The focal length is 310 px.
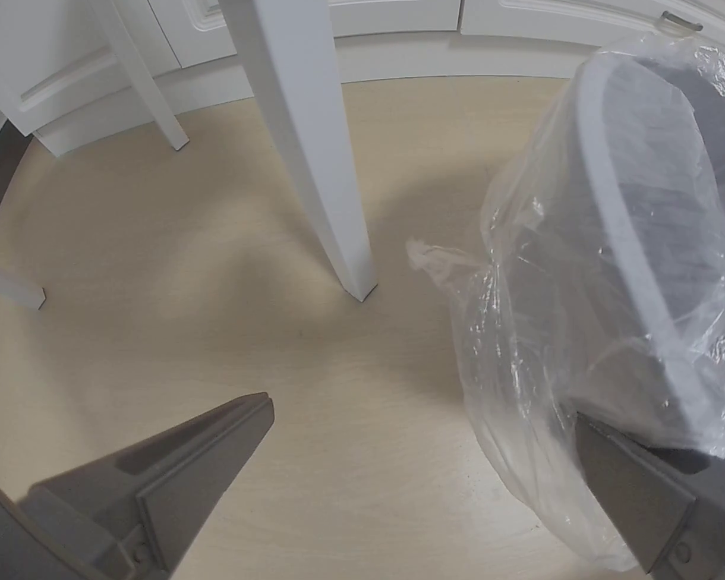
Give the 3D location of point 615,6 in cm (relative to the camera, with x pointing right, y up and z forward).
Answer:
(35.6, 40.6, 23.4)

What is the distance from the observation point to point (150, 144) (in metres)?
0.429

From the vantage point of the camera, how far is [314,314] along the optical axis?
314 mm

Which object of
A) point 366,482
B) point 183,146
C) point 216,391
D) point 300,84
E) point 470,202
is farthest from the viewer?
point 183,146

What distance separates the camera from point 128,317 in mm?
338

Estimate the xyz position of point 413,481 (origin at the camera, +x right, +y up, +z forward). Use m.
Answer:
(0.041, -0.173, 0.255)

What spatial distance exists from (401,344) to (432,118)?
0.310 meters

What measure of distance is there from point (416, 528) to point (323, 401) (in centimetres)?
14.5

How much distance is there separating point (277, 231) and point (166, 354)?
0.614 ft

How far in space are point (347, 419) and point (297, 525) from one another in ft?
0.374

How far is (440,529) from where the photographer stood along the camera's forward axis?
0.776 ft

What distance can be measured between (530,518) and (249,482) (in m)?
0.262

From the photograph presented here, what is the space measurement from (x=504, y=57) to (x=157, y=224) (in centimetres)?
56.6

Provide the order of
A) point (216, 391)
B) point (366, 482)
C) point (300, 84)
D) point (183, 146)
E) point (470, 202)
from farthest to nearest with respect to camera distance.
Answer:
point (183, 146)
point (470, 202)
point (216, 391)
point (366, 482)
point (300, 84)

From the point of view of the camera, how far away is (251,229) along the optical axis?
0.353 meters

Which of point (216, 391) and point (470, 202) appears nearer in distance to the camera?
point (216, 391)

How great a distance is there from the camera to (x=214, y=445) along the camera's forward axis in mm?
73

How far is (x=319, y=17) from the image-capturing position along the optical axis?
7.2cm

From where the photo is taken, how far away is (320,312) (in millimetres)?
314

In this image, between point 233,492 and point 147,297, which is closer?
point 233,492

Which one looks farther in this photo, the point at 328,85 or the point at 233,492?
the point at 233,492

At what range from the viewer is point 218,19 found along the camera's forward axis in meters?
0.293

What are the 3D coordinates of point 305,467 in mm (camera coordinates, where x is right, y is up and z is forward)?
(-56, -164, 269)
